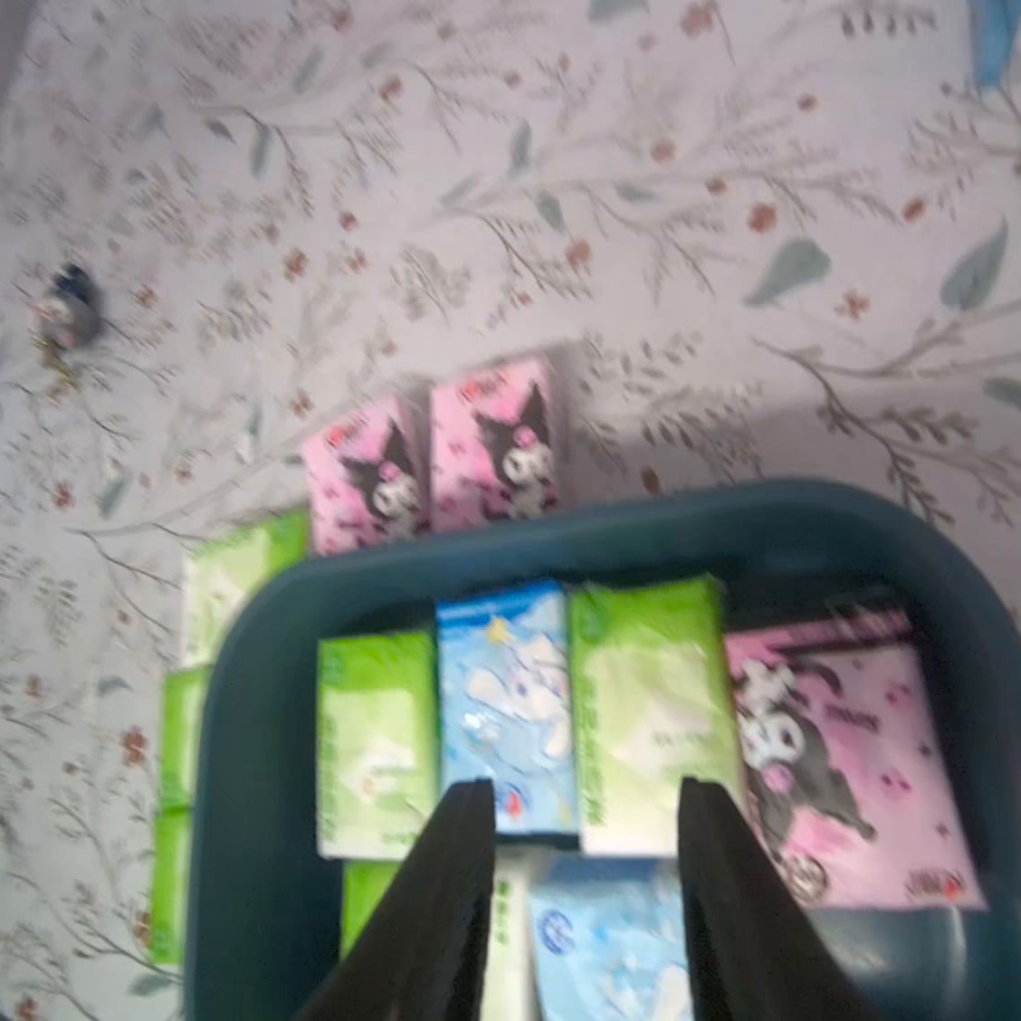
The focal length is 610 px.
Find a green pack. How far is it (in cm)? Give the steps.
Pixel: (654, 705)
Edge pixels: (575, 724), (734, 713)
Size in the image = sqrt((734 - 575)^2 + (724 - 713)^2) = 159 px
Real size: about 4.9 cm
Depth = focal length * real size / size in the image = 610 * 4.9 / 159 = 18.8 cm
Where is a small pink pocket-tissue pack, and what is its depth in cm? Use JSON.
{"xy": [854, 815], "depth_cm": 15.8}
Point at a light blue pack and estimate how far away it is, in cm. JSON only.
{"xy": [503, 634], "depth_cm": 20.9}
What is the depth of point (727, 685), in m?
0.18
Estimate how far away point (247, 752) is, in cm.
21.6
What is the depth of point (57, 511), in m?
0.38
